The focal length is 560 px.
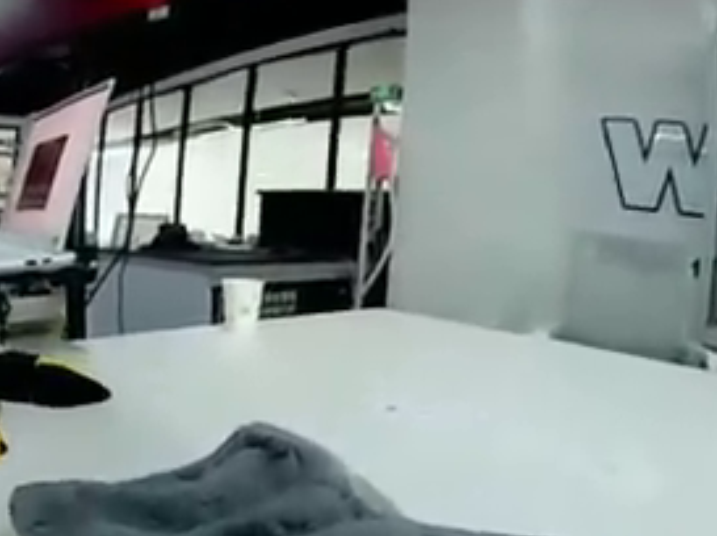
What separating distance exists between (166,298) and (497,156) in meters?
1.748

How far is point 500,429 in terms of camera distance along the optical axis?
0.524 m

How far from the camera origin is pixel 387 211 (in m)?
2.962

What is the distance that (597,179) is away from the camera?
261.9 cm

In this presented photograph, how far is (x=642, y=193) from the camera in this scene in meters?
2.486

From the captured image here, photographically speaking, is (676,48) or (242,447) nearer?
(242,447)

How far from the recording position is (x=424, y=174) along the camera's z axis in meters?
2.903

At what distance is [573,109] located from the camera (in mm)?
2669

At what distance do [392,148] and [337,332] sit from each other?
216.2 centimetres

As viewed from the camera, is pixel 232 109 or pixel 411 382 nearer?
pixel 411 382

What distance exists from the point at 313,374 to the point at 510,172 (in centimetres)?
220.2

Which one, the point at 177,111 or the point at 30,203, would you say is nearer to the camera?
the point at 30,203

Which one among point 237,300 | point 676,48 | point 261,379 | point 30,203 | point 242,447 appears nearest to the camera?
point 242,447

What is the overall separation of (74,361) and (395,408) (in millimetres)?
409

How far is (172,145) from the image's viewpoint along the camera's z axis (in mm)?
5557

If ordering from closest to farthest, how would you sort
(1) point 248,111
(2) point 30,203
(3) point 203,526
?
(3) point 203,526, (2) point 30,203, (1) point 248,111

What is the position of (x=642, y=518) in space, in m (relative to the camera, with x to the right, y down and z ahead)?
(0.208, 0.175, 0.333)

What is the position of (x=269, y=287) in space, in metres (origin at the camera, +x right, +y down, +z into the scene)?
(-0.428, 0.093, 2.649)

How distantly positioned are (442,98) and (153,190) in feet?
12.884

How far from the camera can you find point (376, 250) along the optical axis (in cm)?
298.7

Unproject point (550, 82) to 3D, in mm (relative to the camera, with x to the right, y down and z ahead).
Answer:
(987, -976, 2650)

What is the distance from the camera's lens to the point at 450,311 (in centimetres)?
283.8

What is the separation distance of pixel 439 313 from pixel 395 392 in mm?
2273
